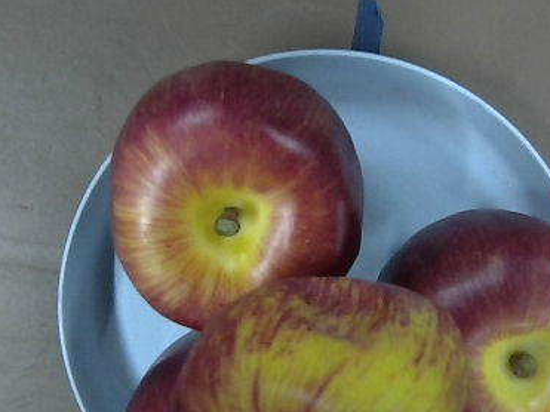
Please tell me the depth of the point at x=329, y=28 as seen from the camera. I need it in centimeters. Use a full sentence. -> Measured from the camera, the point at x=329, y=28 is 23.6 cm away.
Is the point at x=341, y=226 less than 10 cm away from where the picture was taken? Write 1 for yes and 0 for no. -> 0
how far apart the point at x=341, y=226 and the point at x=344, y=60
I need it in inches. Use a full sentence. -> The 3D distance between the point at x=341, y=226 and the point at x=344, y=60 comes to 2.5 in.
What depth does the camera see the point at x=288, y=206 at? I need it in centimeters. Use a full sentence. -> From the viewpoint of this photo, the point at x=288, y=206 is 17.7 cm away.
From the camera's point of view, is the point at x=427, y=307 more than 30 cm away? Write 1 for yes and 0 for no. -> 0
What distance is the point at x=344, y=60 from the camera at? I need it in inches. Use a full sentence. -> The point at x=344, y=60 has a depth from the camera of 8.6 in.
